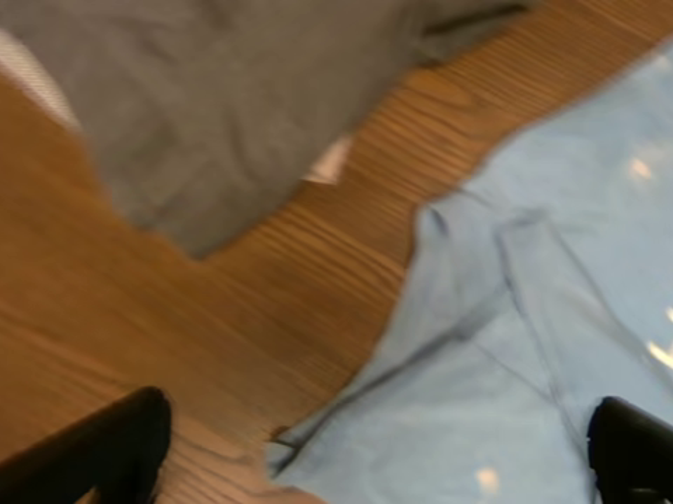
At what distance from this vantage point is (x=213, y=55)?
0.811 feet

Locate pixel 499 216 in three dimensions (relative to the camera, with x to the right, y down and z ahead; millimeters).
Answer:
(107, -23, 288)

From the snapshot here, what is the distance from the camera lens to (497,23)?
0.262 m

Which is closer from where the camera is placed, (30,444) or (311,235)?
(311,235)

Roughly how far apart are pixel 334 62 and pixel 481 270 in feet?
0.510

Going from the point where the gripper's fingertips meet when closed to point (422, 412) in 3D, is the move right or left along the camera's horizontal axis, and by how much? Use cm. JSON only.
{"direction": "right", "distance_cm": 4.8}

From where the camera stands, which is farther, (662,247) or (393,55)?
(662,247)

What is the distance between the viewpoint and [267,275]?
311 millimetres

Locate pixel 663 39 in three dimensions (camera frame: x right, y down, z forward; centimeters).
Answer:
(21.5, -14.0, 27.7)

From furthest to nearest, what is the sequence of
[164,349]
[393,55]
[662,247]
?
[164,349] → [662,247] → [393,55]

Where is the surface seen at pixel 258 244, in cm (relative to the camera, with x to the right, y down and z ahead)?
(-5.1, -0.5, 31.2)

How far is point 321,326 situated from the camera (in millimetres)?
305

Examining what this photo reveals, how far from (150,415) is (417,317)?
22.3cm

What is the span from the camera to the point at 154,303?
0.322 metres

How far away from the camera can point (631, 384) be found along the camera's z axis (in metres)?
0.275

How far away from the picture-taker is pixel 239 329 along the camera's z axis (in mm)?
313

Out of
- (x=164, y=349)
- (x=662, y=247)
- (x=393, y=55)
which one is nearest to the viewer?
(x=393, y=55)

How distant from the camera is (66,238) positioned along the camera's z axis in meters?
0.332

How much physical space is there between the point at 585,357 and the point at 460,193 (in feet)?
0.439

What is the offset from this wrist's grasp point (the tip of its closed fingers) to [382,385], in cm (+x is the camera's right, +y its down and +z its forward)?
(2.1, 5.4, 20.3)

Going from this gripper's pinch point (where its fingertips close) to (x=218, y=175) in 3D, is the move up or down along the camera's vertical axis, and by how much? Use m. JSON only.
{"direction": "up", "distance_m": 0.074}

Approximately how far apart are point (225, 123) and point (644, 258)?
26.8cm

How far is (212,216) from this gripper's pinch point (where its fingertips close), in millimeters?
181

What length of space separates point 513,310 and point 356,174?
0.136 meters

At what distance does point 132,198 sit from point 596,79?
11.64 inches

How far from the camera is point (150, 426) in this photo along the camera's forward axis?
0.301ft

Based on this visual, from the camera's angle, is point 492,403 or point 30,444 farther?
point 30,444
